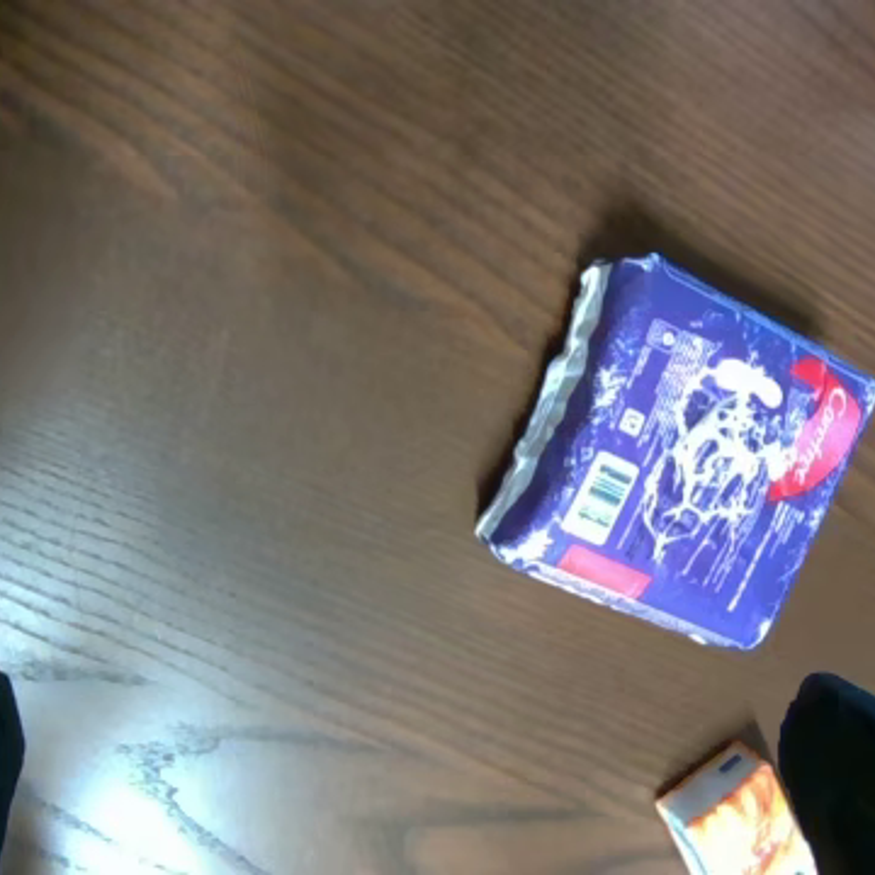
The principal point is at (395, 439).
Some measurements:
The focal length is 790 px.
**How is the purple foil packet positioned relative to the camera? Give its x, y, z in mm, where the axes are x forward, y left, z up.**
(300, -116, 11)

**Can you work out the 3D position of the barcode relative to the camera? Please use x forward, y left, z up and give the numbers in mm.**
(296, -76, -23)

